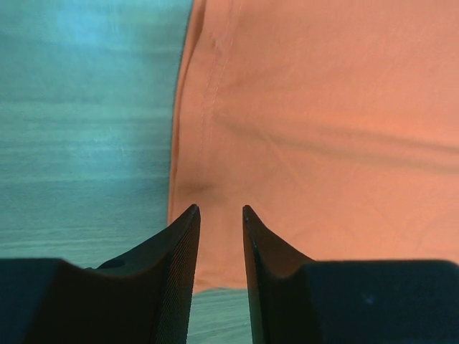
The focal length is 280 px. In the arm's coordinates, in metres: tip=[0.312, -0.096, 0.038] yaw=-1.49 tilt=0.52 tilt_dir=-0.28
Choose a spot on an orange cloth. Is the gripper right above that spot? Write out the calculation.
Orange cloth: pixel (318, 107)
Going straight down, the gripper lands at: (212, 190)
Gap right in the picture ~ 0.062 m
Gap up in the picture ~ 0.048 m
Picture right, in the arm's axes = (cos(yaw), sin(yaw)) = (cos(-1.49), sin(-1.49)) = (0.081, -0.997)
Picture up, in the arm's axes = (-sin(yaw), cos(yaw)) = (0.997, 0.081)
Move = gap right * picture right + gap up * picture up = 0.062 * (0.081, -0.997) + 0.048 * (0.997, 0.081) = (0.053, -0.058) m
Target = tip + move = (0.312, -0.096) + (0.053, -0.058) = (0.365, -0.154) m
Length of the move = sqrt(0.053**2 + (-0.058)**2) = 0.079 m
Lined up (within 0.02 m)? 0.079 >= 0.02, so no
